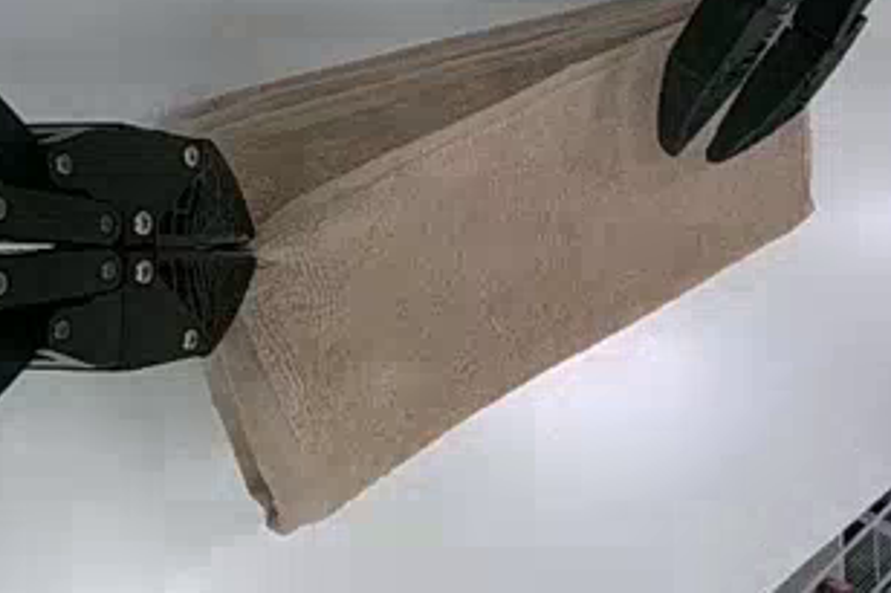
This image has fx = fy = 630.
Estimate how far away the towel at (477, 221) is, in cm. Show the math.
Actual size ~ 19.0 cm
Endpoints: (376, 58), (563, 361)
Size in the image = sqrt((563 - 376)**2 + (361 - 58)**2) = 356 px
Distance from the camera = focal length * actual size / size in the image = 630 * 19.0 / 356 = 33.6 cm
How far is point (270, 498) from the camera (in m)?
0.28
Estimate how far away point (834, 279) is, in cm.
50.4
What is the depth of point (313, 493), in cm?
28.5
